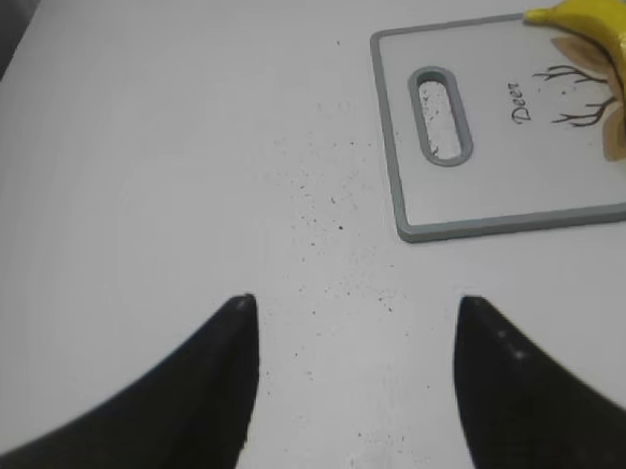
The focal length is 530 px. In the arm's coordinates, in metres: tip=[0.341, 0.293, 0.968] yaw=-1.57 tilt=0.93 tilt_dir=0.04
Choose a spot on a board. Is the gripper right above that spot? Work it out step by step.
Board: at (483, 189)
Where the gripper would land: (365, 457)
Offset right in the image ≈ 0.088 m
Offset up in the image ≈ 0.177 m
Image right, in the arm's axes = (cos(yaw), sin(yaw)) = (cos(-1.57), sin(-1.57)) = (0.001, -1.000)
Image up, in the arm's axes = (-sin(yaw), cos(yaw)) = (1.000, 0.001)
Move = offset right × image right + offset up × image up = 0.088 × (0.001, -1.000) + 0.177 × (1.000, 0.001) = (0.177, -0.088) m
New position = tip + move = (0.341, 0.293) + (0.177, -0.088) = (0.518, 0.205) m
Distance to move = √(0.177² + (-0.088)²) = 0.198 m
Lined up (within 0.02 m)? 0.198 ≥ 0.02, so no
